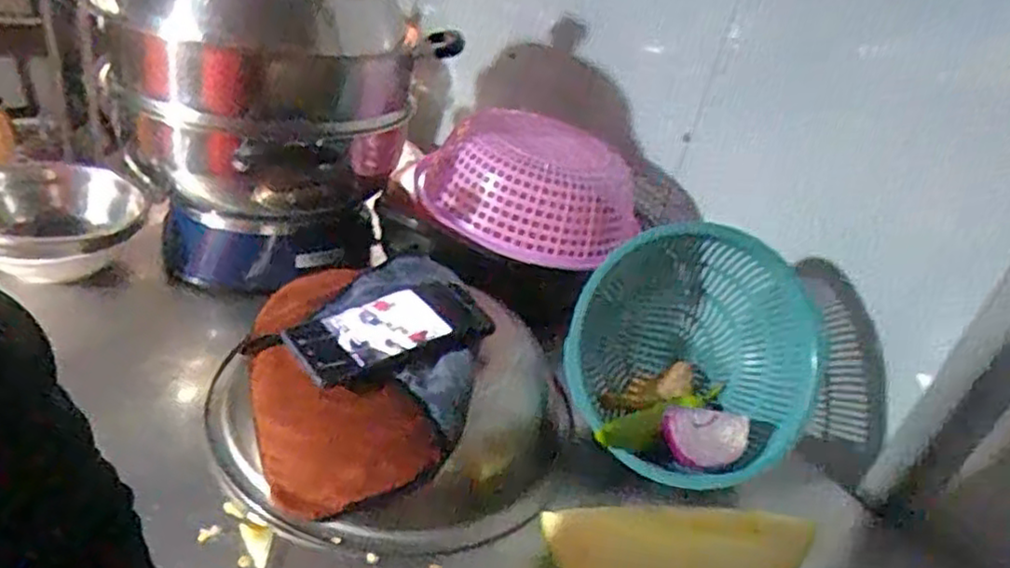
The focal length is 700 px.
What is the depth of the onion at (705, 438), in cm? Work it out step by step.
Edges: (662, 432), (749, 432)
Physical size: about 8.9 cm
Apparent size = 749 - 662 = 87 px
Distance = focal length * physical size / apparent size = 700 * 8.9 / 87 = 71.6 cm
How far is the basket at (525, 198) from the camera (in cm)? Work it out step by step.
Edges: (445, 141), (635, 236)
Physical size: about 27.6 cm
Apparent size = sqrt((635 - 445)^2 + (236 - 141)^2) = 212 px
Distance = focal length * physical size / apparent size = 700 * 27.6 / 212 = 91.1 cm
